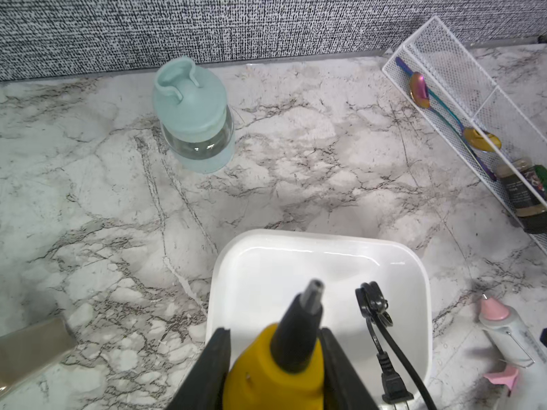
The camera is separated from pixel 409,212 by 35cm.
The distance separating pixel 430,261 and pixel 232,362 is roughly 31cm.
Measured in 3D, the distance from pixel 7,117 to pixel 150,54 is 18cm.
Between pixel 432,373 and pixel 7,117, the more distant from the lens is pixel 432,373.
